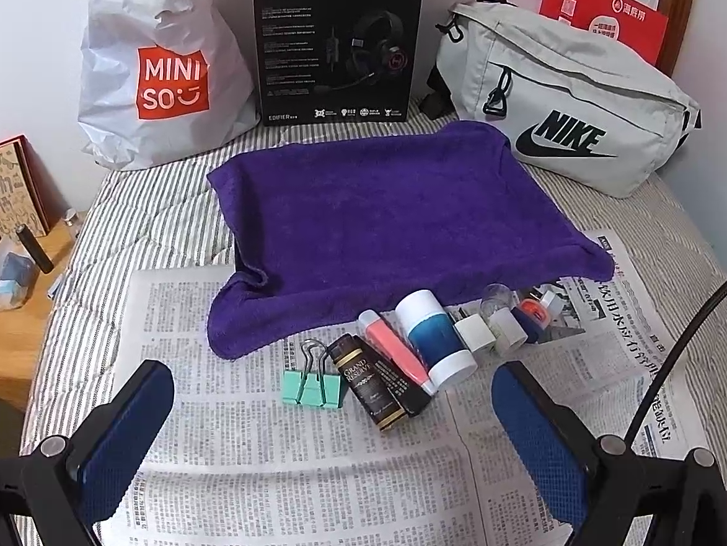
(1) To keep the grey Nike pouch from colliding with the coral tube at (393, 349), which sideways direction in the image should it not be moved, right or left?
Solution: left
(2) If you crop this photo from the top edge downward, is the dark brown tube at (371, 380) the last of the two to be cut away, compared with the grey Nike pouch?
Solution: yes
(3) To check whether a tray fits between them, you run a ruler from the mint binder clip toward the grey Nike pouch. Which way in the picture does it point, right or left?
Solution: right
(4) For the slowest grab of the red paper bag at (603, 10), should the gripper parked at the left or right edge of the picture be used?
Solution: left
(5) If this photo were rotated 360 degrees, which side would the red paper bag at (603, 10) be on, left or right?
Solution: right
